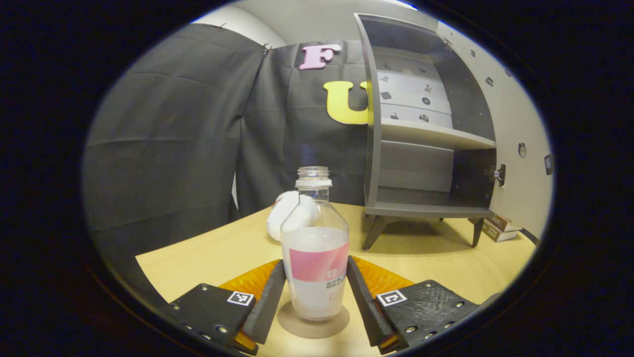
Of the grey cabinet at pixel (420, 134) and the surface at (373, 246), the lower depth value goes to the grey cabinet at pixel (420, 134).
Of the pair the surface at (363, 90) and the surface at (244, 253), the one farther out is the surface at (363, 90).
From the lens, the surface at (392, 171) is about 0.18 m away.
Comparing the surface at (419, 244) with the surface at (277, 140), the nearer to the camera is the surface at (419, 244).
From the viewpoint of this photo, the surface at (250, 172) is 0.28 m away.
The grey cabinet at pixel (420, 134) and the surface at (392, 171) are 0.08 m apart.
